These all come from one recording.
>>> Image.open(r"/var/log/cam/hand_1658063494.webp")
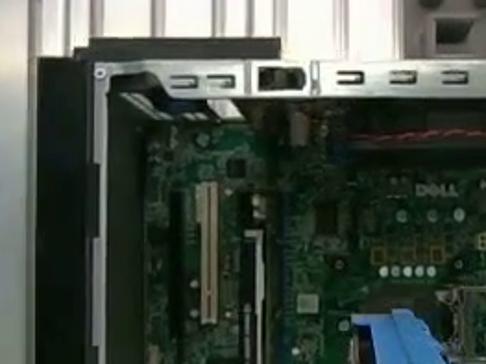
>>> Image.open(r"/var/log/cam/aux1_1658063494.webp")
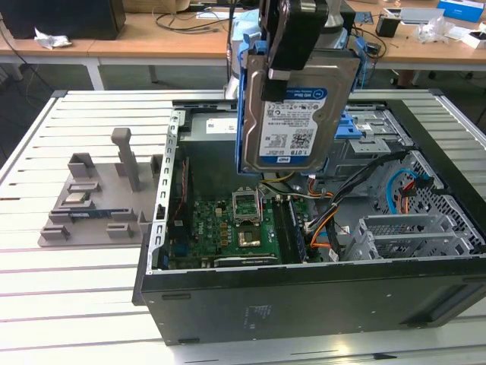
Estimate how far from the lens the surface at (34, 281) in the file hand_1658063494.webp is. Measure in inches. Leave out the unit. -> 12.3
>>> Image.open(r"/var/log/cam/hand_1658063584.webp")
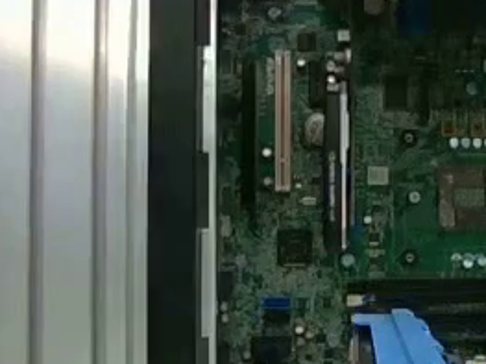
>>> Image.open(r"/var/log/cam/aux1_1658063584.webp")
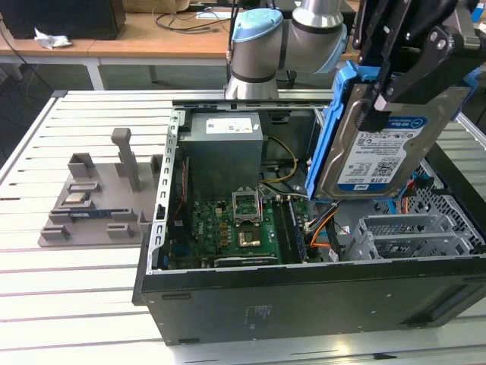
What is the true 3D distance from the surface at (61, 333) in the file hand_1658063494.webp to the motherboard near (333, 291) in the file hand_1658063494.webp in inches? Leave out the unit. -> 7.6
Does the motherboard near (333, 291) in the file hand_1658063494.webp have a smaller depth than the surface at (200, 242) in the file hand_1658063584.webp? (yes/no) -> no
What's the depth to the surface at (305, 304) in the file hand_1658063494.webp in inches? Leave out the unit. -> 17.9
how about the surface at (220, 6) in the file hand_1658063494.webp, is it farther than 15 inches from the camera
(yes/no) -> yes
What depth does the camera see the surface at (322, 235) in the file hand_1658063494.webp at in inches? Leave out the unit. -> 17.9
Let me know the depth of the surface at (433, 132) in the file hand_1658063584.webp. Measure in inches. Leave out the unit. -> 17.8
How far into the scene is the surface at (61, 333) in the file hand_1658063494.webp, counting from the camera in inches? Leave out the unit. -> 12.2
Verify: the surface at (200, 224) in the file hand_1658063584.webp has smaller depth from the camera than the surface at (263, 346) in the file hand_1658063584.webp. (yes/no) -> yes
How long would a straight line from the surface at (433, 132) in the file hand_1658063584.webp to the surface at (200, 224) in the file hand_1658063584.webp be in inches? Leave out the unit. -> 8.0
